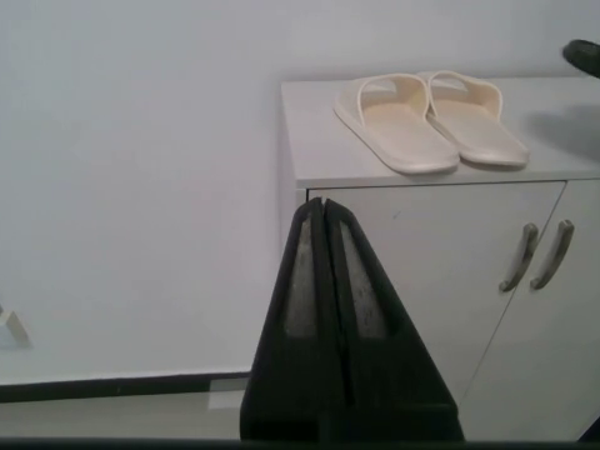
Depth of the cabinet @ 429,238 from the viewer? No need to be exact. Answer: 37cm
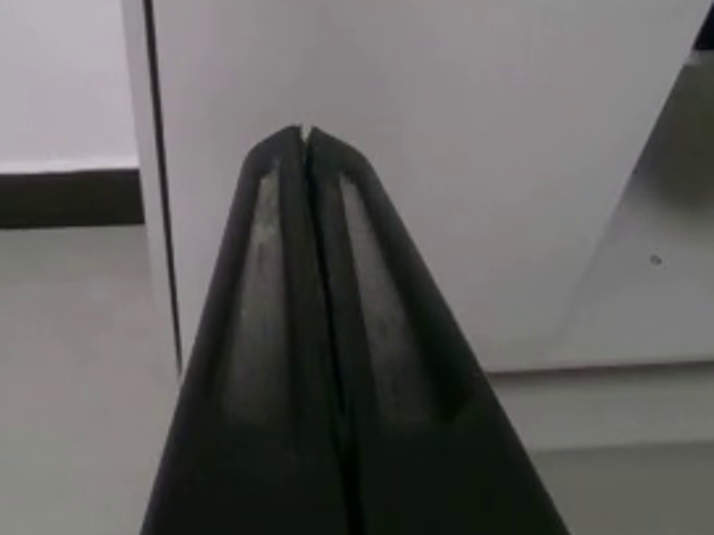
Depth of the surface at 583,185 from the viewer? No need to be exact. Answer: 41cm
